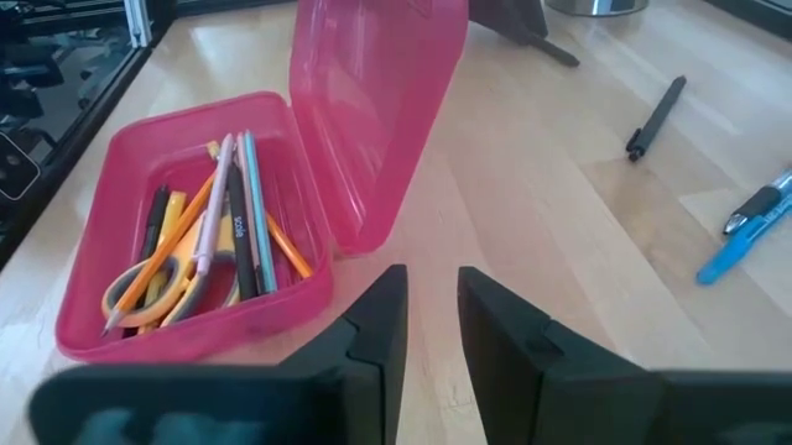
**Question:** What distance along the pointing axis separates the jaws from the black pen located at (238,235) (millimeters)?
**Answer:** 136 millimeters

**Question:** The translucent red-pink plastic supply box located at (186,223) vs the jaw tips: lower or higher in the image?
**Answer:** Higher

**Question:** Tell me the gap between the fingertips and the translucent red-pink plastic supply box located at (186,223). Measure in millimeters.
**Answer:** 211 millimeters

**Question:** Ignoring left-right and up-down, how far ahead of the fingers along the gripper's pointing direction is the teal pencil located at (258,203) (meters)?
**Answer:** 0.167 meters

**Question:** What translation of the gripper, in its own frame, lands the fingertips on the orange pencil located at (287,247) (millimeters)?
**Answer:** Left 79 millimeters, then down 49 millimeters, then forward 139 millimeters

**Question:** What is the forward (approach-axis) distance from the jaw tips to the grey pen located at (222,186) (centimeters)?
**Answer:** 17.6 centimeters

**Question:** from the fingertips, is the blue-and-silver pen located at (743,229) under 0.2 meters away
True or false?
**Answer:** False

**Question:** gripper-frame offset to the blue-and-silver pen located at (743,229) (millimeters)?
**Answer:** Right 198 millimeters, then down 31 millimeters, then forward 127 millimeters

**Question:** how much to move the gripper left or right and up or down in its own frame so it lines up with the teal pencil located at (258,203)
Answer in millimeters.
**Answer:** Left 105 millimeters, then down 28 millimeters

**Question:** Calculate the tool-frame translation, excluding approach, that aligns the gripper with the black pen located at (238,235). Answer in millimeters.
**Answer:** Left 109 millimeters, then down 39 millimeters

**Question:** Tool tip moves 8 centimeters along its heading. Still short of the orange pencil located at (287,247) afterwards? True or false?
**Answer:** True

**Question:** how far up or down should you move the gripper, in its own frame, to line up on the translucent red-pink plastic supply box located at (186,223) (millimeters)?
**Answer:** Down 35 millimeters

